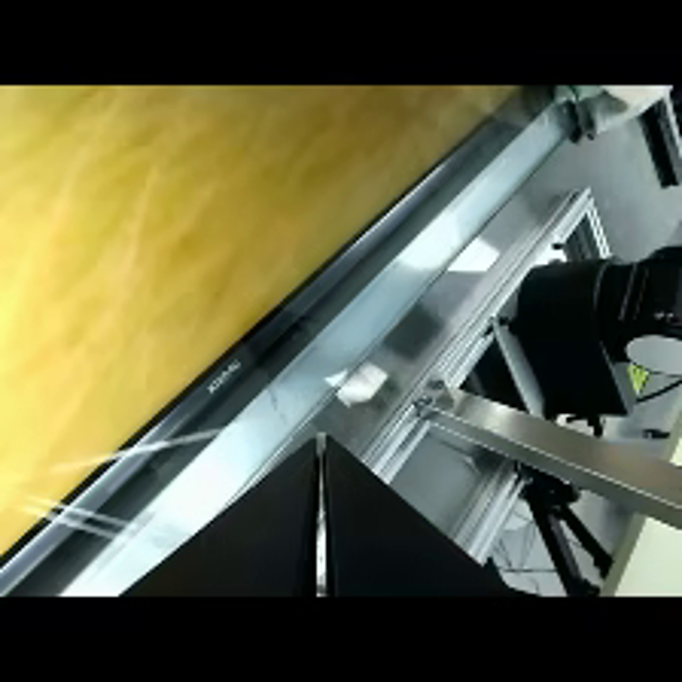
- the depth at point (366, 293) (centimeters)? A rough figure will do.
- 53 cm.
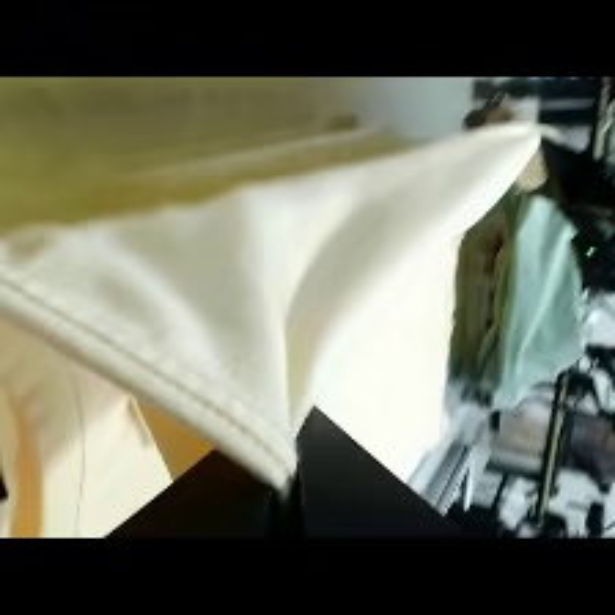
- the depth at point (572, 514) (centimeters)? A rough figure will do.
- 296 cm.
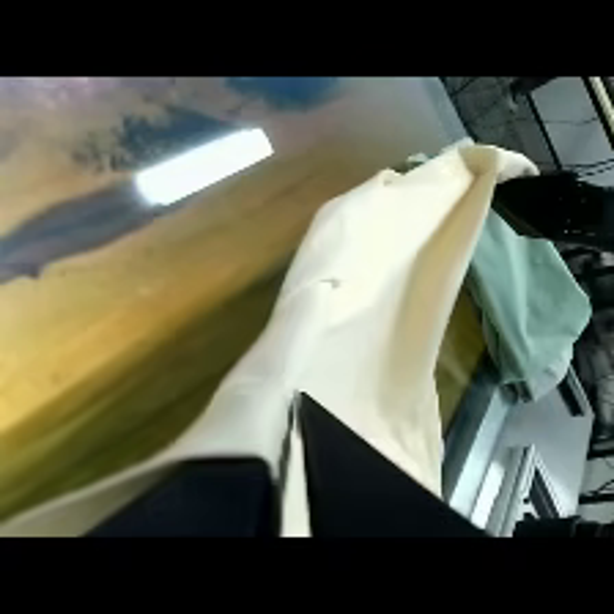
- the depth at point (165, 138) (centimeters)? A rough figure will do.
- 60 cm.
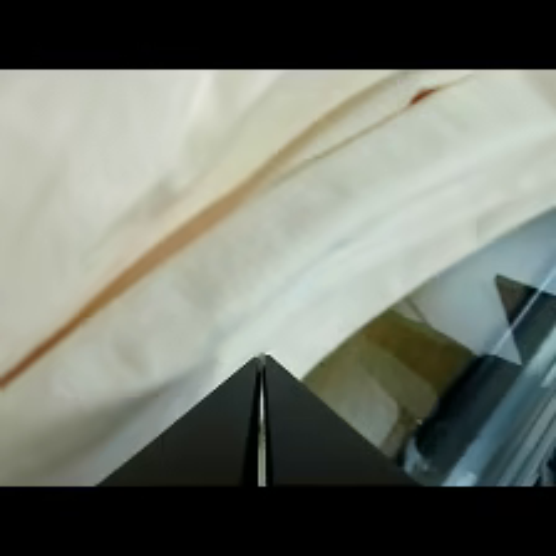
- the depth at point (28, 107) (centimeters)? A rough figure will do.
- 20 cm.
